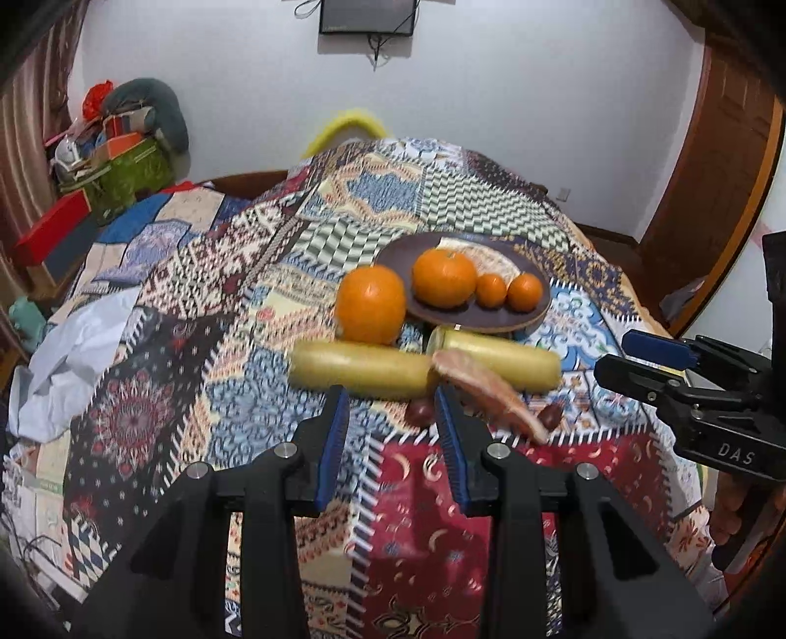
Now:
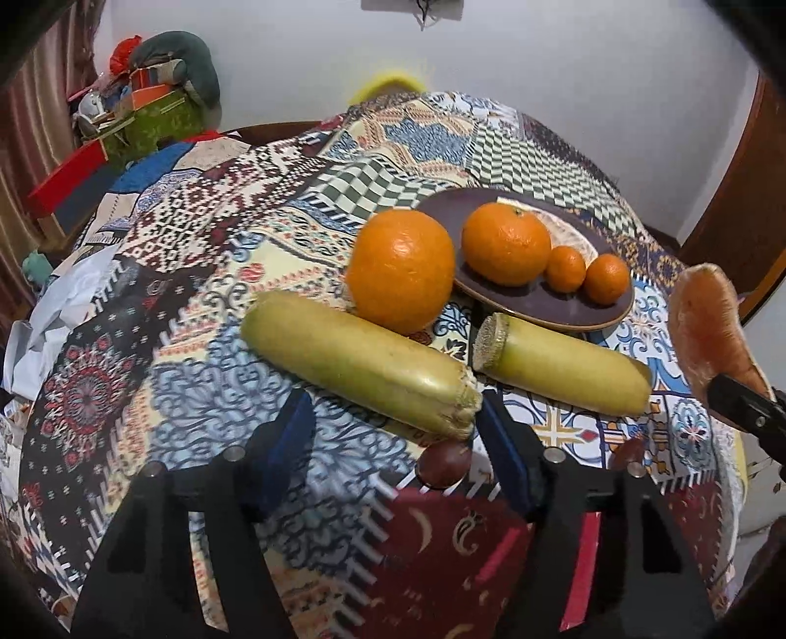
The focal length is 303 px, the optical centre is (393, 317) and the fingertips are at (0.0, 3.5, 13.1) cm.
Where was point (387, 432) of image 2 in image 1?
[373, 409]
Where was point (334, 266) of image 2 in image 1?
[323, 305]
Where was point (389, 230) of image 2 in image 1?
[360, 283]
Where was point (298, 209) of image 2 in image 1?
[291, 265]
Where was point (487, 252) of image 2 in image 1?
[428, 287]
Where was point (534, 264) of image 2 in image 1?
[464, 290]
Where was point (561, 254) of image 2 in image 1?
[486, 280]
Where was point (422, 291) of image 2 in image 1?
[386, 319]
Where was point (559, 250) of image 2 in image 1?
[484, 277]
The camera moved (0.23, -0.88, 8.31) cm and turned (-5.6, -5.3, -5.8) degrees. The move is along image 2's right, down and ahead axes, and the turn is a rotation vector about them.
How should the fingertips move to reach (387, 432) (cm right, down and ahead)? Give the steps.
Same point in image 1: (373, 409)
Lens distortion: small
With the camera's turn undone = (373, 409) rotated by (5.6, 5.3, 5.8) degrees = (394, 376)
Parallax in y = 376 − 432 = -56 px
Pixels from centre = 376 − 317 = 59 px
Depth = (focal length × move down − pixels from centre × move ahead) / parallax = (303 × (-0.88) − 59 × 8.31) / (-56) = (-266.64 − 490.29) / (-56) = -756.93 / (-56) = 13.5 cm
Right of the camera ≈ -0.3 cm
Down from the camera ≈ 5.4 cm
Offset = (right, down, depth) − fingertips = (-0.3, 5.4, 13.5) − (0.0, 3.5, 13.1) = (-0.3, 1.9, 0.4) cm
Would closing now pinch that exact spot? no
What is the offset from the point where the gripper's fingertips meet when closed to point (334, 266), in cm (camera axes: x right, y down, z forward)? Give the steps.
Same point in image 1: (323, 305)
Lens distortion: small
With the camera's turn undone = (323, 305) rotated by (5.6, 5.3, 5.8) degrees = (354, 270)
Parallax in x = 354 − 334 = 20 px
Pixels from centre = 354 − 393 = -39 px
Depth = (focal length × move right − pixels from centre × move ahead) / parallax = (303 × 0.23 − (-39) × 8.31) / 20 = (69.69 − (-324.09)) / 20 = 393.78 / 20 = 19.7 cm
Right of the camera ≈ -4.0 cm
Down from the camera ≈ -3.4 cm
Offset = (right, down, depth) − fingertips = (-4.0, -3.4, 19.7) − (0.0, 3.5, 13.1) = (-4.0, -6.9, 6.6) cm
Would closing now pinch that exact spot? no
